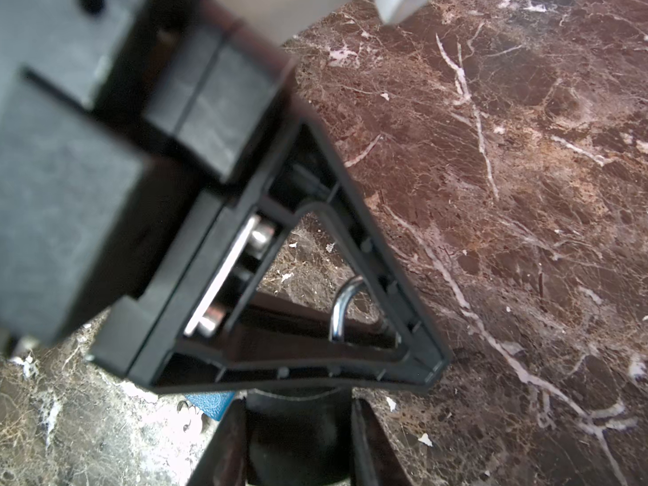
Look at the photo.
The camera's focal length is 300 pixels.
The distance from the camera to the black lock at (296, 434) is 3.2 inches.
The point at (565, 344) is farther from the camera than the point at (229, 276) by 6.1 inches.
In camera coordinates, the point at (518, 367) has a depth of 8.5 inches.
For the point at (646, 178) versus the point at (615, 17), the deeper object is the point at (615, 17).
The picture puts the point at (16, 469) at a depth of 7.5 inches.
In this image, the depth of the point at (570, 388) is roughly 8.4 inches.
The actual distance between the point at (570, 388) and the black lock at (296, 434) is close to 8.5 inches.
